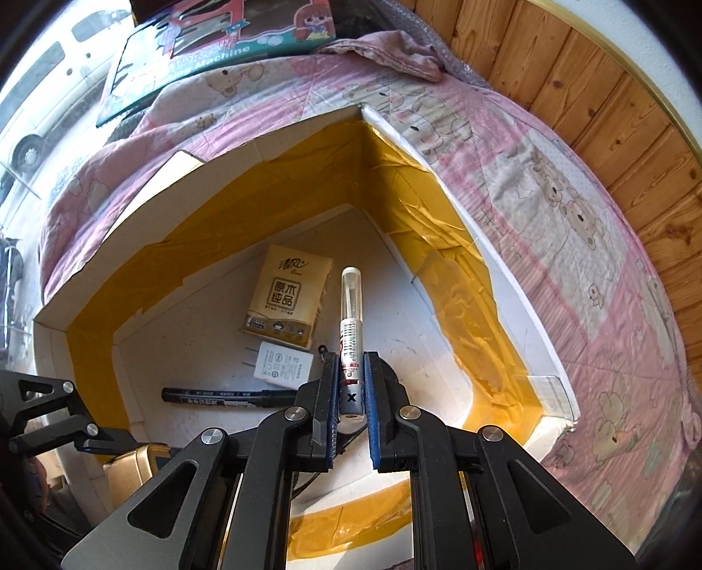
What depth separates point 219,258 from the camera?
8.33 inches

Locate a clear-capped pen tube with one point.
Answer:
(351, 325)

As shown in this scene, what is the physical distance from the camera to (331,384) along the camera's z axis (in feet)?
0.31

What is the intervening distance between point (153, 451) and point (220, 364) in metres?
0.11

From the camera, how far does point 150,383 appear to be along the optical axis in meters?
0.20

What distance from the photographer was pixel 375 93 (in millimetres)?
314

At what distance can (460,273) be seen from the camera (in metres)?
0.15

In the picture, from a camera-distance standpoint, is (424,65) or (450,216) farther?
(424,65)

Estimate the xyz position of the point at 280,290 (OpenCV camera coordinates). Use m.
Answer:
(-0.052, 0.000, 0.204)

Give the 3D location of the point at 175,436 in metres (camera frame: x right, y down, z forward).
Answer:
(-0.163, 0.138, 0.191)

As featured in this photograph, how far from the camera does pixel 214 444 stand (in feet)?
0.20

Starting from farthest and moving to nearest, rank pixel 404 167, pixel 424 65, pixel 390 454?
pixel 424 65 > pixel 404 167 > pixel 390 454

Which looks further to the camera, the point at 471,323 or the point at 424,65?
the point at 424,65

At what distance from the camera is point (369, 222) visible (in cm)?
24.1

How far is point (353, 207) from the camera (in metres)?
0.24

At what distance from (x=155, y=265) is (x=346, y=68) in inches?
15.51

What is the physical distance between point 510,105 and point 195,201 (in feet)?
1.55

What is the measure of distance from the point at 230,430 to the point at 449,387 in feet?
0.63
